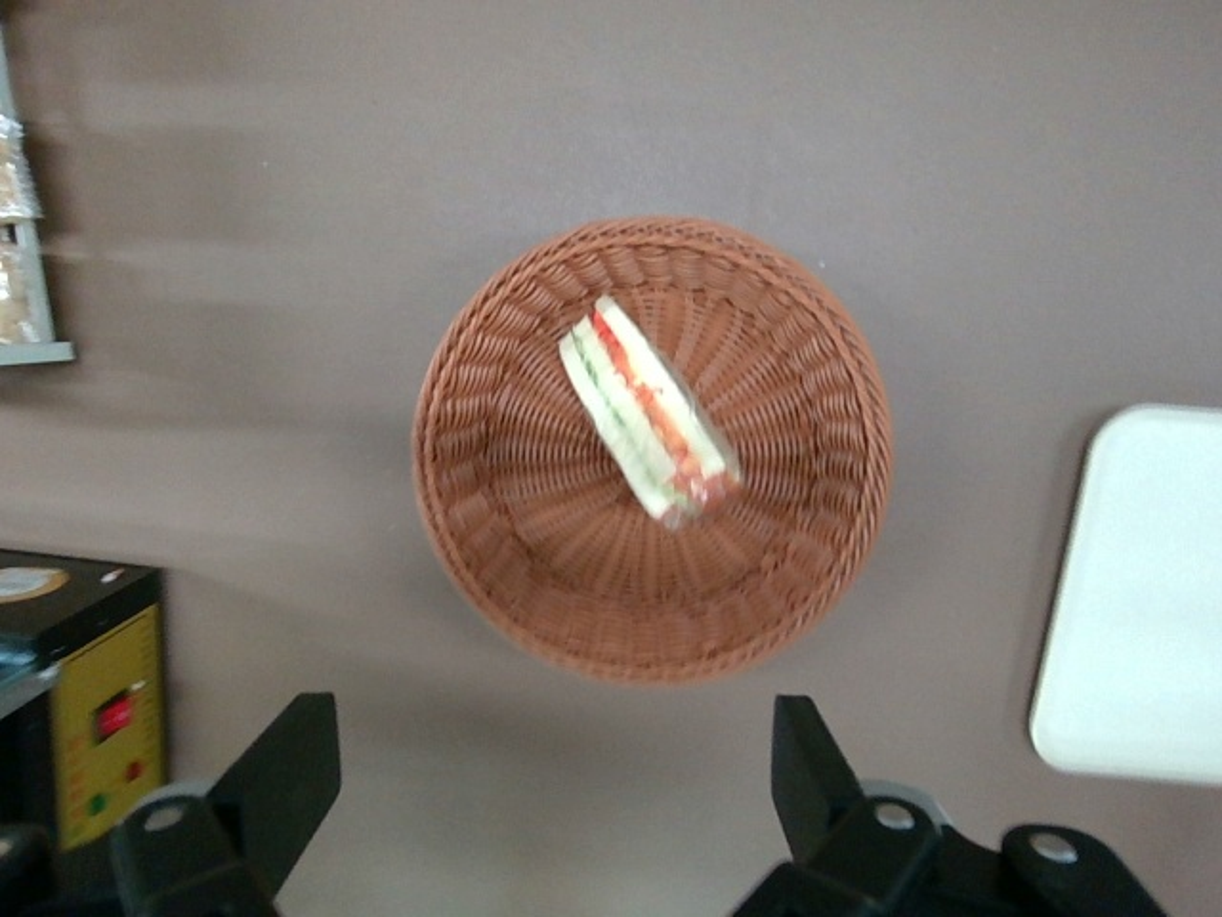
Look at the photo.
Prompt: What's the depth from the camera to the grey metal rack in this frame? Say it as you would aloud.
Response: forty-eight centimetres

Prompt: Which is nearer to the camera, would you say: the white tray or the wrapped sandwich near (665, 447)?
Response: the wrapped sandwich

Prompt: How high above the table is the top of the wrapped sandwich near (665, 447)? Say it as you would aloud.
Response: thirteen centimetres

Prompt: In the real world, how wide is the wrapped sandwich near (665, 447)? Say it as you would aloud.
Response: five centimetres

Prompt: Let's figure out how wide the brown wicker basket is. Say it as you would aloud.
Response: twenty-nine centimetres

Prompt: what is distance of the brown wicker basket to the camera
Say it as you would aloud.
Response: fifty-one centimetres

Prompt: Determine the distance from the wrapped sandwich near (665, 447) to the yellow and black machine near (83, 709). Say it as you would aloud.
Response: forty-one centimetres

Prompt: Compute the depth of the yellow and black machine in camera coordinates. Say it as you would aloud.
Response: forty-seven centimetres

